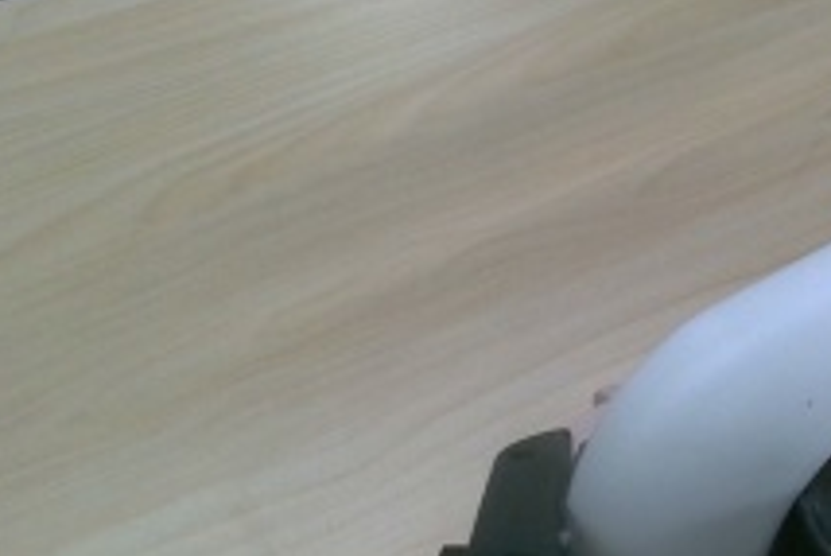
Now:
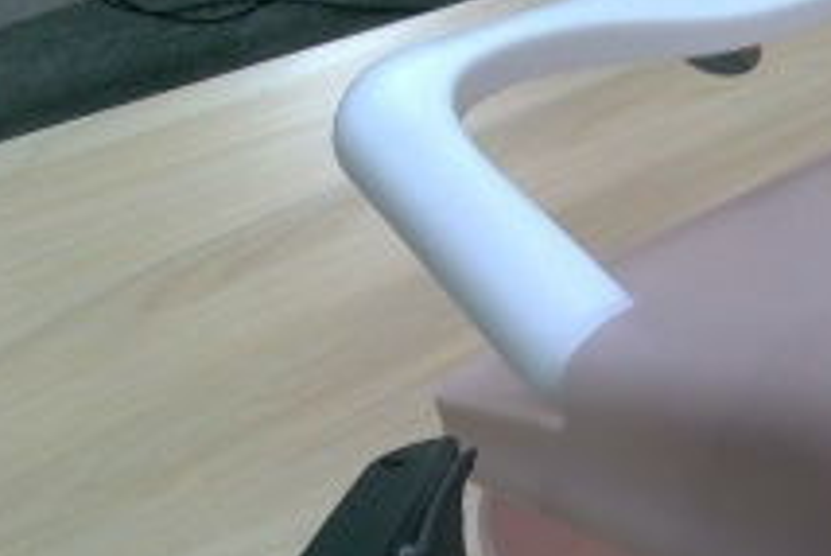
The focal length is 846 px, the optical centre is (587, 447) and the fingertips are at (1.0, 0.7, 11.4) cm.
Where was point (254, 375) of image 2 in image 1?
[258, 305]
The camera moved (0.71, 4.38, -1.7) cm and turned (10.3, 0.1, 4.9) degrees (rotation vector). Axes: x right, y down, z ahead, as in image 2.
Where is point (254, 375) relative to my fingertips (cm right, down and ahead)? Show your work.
Match in image 1: (258, 305)
Lens distortion: small
Without the rotation = (258, 305) rotated by (-10.3, -0.1, -4.9) degrees = (256, 486)
Parallax in y = 486 - 375 = 111 px
Pixels from centre = 486 - 447 = 39 px
Depth = (focal length · move down - pixels from centre · move ahead) / parallax = (846 · 4.38 - 39 · (-1.7)) / 111 = (3705.48 - (-66.3)) / 111 = 3771.78 / 111 = 34.0 cm
Right of the camera = (x - centre x) · depth / focal length = (254 - 587) · 34.0 / 846 = -13.4 cm
Down from the camera = (y - centre y) · depth / focal length = (375 - 447) · 34.0 / 846 = -2.9 cm
From the fingertips = (right, down, depth) - fingertips = (-13.4, -2.9, 34.0) - (1.0, 0.7, 11.4) = (-14.4, -3.6, 22.6) cm
Between the fingers? no
